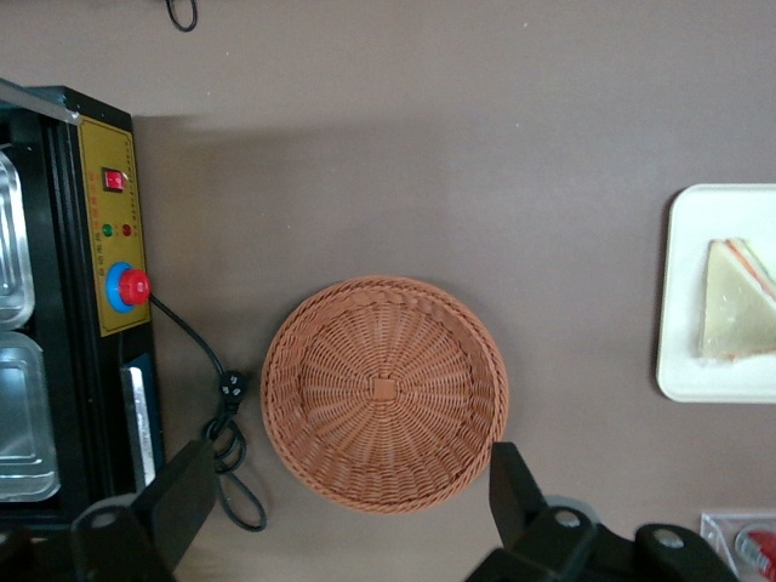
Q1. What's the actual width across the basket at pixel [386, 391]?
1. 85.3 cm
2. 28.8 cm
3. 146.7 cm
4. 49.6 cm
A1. 2.

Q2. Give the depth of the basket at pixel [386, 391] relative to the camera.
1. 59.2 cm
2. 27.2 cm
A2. 1.

